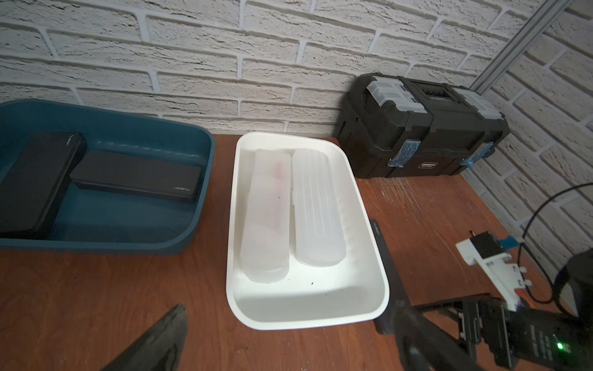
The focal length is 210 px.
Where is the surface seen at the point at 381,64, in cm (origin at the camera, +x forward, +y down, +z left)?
(52.9, -30.2, -22.8)

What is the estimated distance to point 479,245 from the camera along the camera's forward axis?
0.996ft

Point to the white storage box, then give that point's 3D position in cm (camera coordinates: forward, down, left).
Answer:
[307,320], at (27.2, 15.8, -2.1)

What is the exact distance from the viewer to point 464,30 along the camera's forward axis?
0.518m

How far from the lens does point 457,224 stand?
537 mm

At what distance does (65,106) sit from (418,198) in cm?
78.5

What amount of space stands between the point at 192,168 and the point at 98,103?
255 millimetres

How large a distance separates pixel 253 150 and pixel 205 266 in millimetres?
231

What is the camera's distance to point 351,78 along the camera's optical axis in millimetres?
541

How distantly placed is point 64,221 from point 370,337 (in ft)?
1.737

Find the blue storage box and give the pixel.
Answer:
[105,247]

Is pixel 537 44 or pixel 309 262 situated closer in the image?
pixel 309 262

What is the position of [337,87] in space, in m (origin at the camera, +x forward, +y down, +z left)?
(0.552, -0.257, -0.121)

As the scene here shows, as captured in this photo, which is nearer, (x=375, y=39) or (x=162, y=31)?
(x=162, y=31)

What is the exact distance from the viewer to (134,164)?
0.387 meters

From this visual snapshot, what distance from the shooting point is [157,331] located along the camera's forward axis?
0.075m

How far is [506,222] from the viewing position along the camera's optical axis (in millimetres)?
590

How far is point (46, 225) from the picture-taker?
0.309m

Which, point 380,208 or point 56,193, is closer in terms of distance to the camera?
point 56,193
